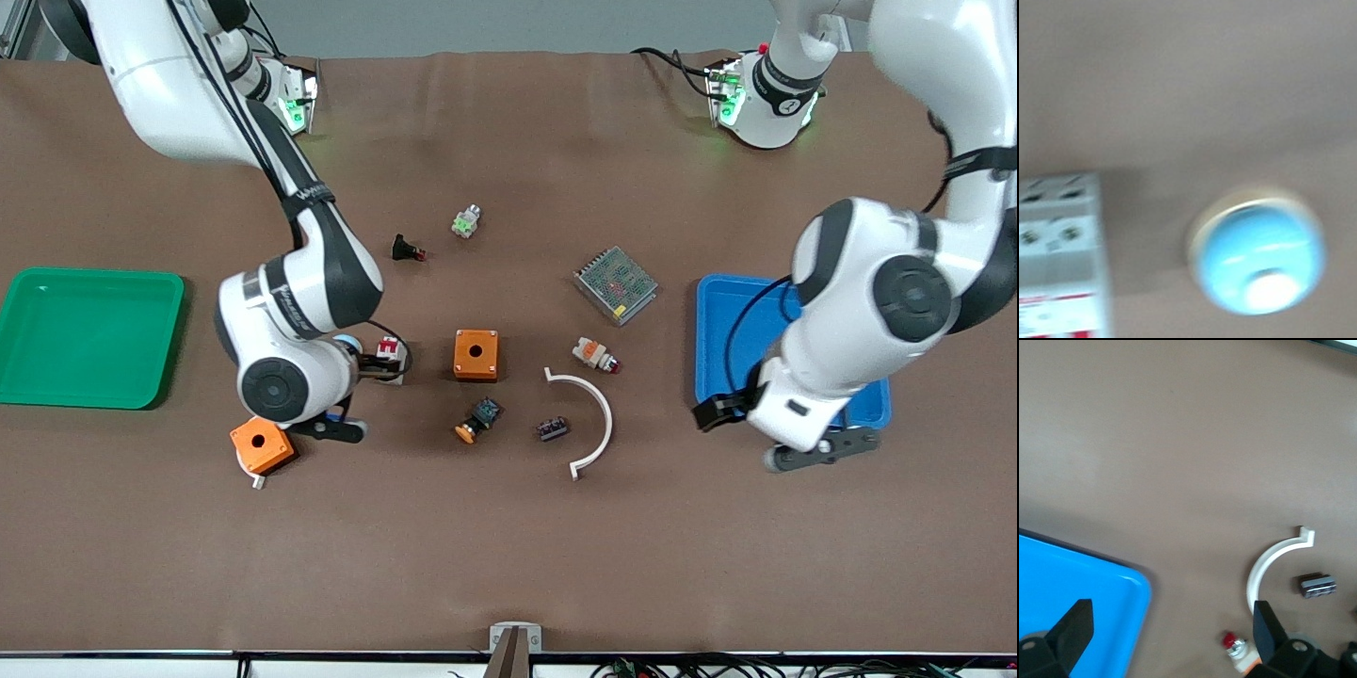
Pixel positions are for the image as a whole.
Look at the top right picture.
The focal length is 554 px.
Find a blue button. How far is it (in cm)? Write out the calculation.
Position in the image: (1258, 254)
Endpoints: (1237, 191), (1277, 311)
Apparent size = √((1277 - 1237)² + (311 - 191)²) = 126 px
Actual size ≈ 6.1 cm
Distance = focal length × actual size / apparent size = 554 × 6.1 / 126 = 26.8 cm
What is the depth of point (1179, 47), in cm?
23.9
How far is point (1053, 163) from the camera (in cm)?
26.1
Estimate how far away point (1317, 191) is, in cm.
28.2
